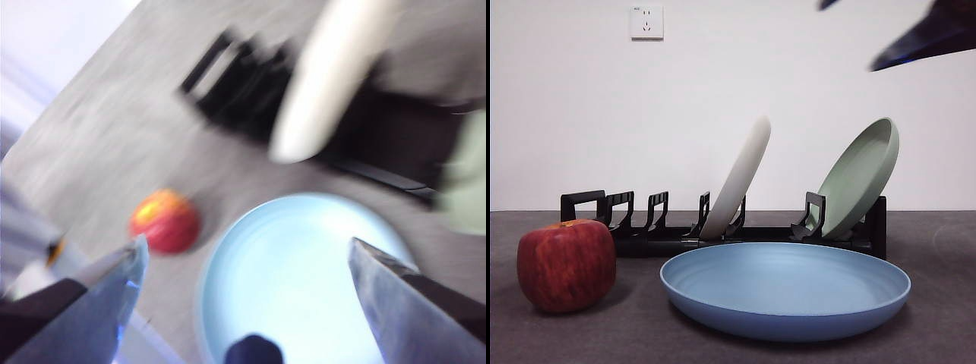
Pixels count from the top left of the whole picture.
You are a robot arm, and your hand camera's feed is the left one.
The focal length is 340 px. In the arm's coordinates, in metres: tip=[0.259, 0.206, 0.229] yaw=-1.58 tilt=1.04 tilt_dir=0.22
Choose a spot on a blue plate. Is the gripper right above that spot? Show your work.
Blue plate: pixel (295, 272)
Going straight down, the gripper lands at: (335, 346)
Error right in the picture ~ -0.030 m
Error up in the picture ~ 0.069 m
Picture right, in the arm's axes = (cos(yaw), sin(yaw)) = (cos(-1.58), sin(-1.58)) = (-0.009, -1.000)
Picture up, in the arm's axes = (-sin(yaw), cos(yaw)) = (1.000, -0.009)
Move = error right * picture right + error up * picture up = -0.030 * (-0.009, -1.000) + 0.069 * (1.000, -0.009) = (0.069, 0.029) m
Goal = tip + move = (0.259, 0.206) + (0.069, 0.029) = (0.328, 0.235) m
Length of the move = sqrt(0.069**2 + 0.029**2) = 0.075 m
Lined up (within 0.02 m)? 0.075 >= 0.02, so no
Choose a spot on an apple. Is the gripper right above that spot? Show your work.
Apple: pixel (164, 221)
Going straight down, the gripper lands at: (335, 346)
Error right in the picture ~ -0.159 m
Error up in the picture ~ 0.125 m
Picture right, in the arm's axes = (cos(yaw), sin(yaw)) = (cos(-1.58), sin(-1.58)) = (-0.009, -1.000)
Picture up, in the arm's axes = (-sin(yaw), cos(yaw)) = (1.000, -0.009)
Move = error right * picture right + error up * picture up = -0.159 * (-0.009, -1.000) + 0.125 * (1.000, -0.009) = (0.126, 0.158) m
Goal = tip + move = (0.259, 0.206) + (0.126, 0.158) = (0.385, 0.364) m
Length of the move = sqrt(0.126**2 + 0.158**2) = 0.202 m
Lined up (within 0.02 m)? 0.202 >= 0.02, so no
